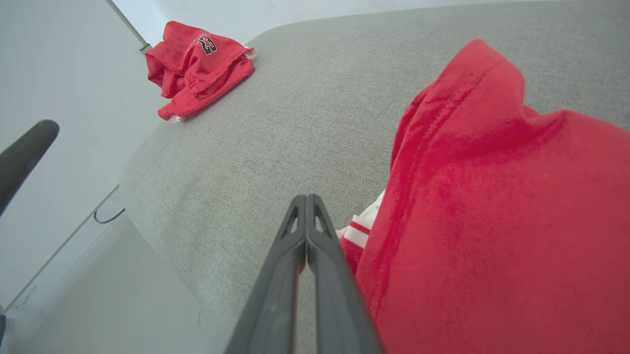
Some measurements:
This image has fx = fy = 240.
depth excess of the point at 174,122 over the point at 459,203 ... 11.1 inches
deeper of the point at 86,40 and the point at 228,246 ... The point at 86,40
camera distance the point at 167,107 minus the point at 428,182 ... 8.7 inches
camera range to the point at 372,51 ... 11.3 inches
